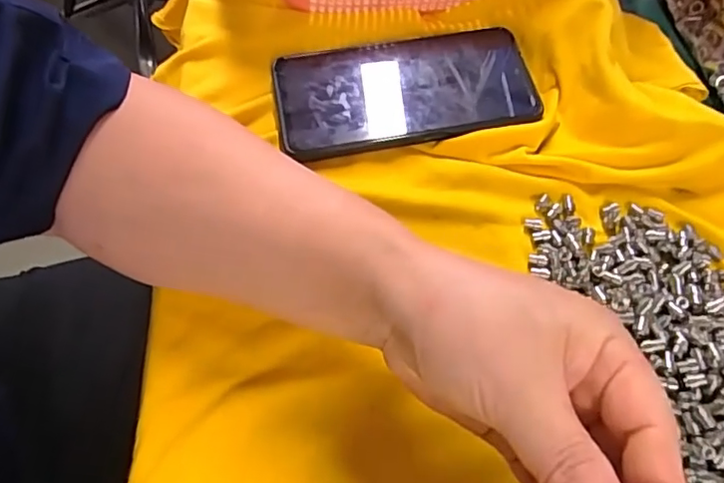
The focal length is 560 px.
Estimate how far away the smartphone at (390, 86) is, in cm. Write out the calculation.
Opposite edges: (276, 115), (530, 76)
Real span across the line of sight: about 16.3 cm
Span in the image = sqrt((530 - 276)^2 + (115 - 76)^2) = 257 px
Depth = focal length * real span / span in the image = 560 * 16.3 / 257 = 35.5 cm
